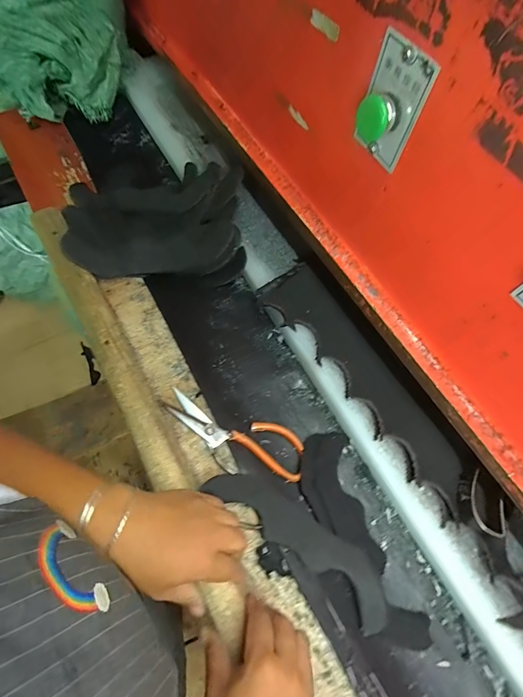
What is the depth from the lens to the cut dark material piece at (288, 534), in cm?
39.1
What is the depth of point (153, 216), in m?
0.52
